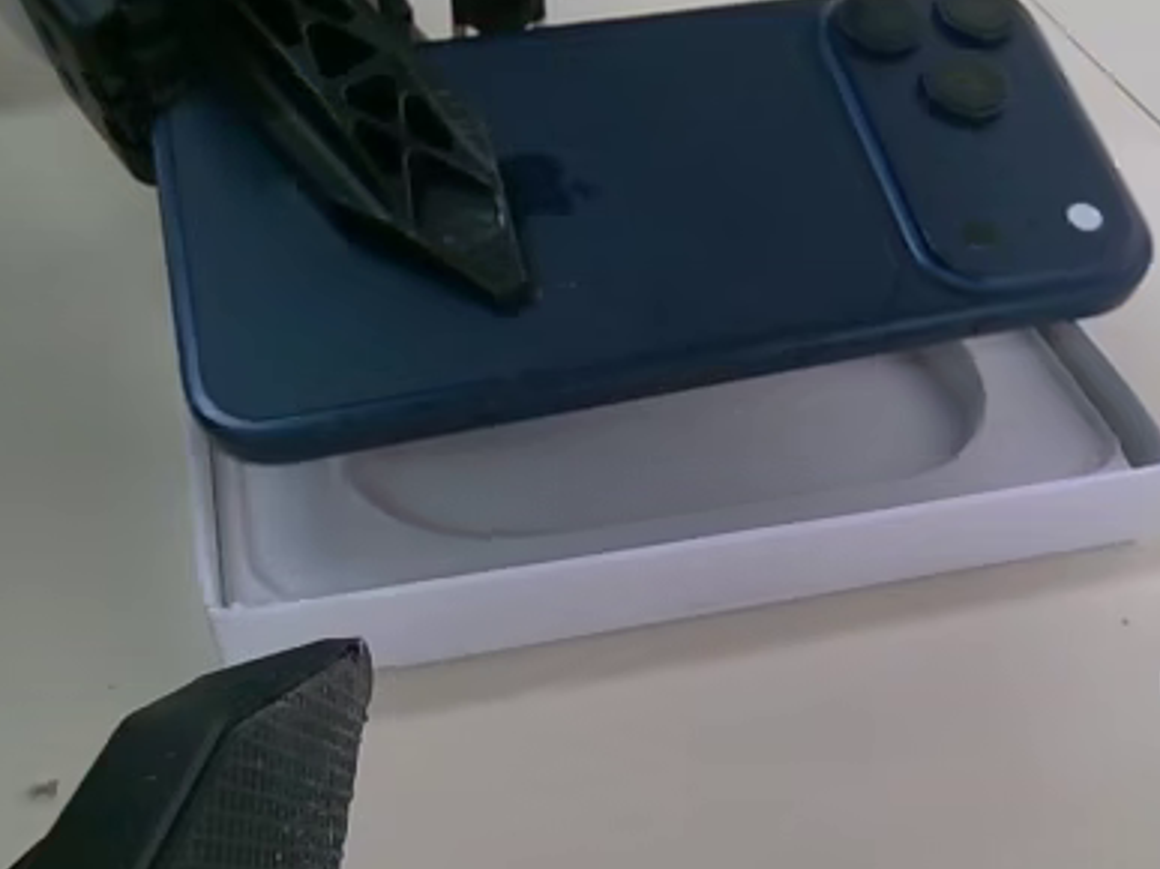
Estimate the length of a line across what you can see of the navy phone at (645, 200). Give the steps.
Real size ≈ 15.2 cm
Endpoints: (176, 287), (1087, 120)
Size in pixels = √((1087 − 176)² + (287 − 120)²) = 926 px
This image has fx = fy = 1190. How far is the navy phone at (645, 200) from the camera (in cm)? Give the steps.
Distance from the camera = focal length × real size / size in pixels = 1190 × 15.2 / 926 = 19.5 cm
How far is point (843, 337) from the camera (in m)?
0.179
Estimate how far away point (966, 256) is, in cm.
18.5
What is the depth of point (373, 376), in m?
0.165
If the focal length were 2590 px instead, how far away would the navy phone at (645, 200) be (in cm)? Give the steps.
Distance from the camera = focal length × real size / size in pixels = 2590 × 15.2 / 926 = 42.5 cm
